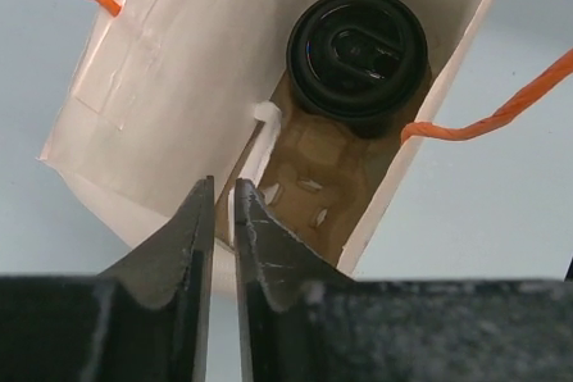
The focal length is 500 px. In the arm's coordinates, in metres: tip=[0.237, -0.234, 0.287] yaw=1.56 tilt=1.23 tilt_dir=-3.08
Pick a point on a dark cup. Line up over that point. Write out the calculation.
Dark cup: pixel (357, 48)
Where the gripper would land: (297, 264)
Offset right in the picture: about 0.054 m
Offset up in the picture: about 0.124 m
Picture right, in the arm's axes = (cos(yaw), sin(yaw)) = (cos(1.56), sin(1.56)) = (0.011, 1.000)
Picture up, in the arm's axes = (-sin(yaw), cos(yaw)) = (-1.000, 0.011)
Move = offset right * picture right + offset up * picture up = 0.054 * (0.011, 1.000) + 0.124 * (-1.000, 0.011) = (-0.123, 0.055) m
Target = tip + move = (0.237, -0.234) + (-0.123, 0.055) = (0.114, -0.179) m
Length of the move = sqrt((-0.123)^2 + 0.055^2) = 0.135 m
Already lined up (within 0.02 m)? 0.135 >= 0.02, so no
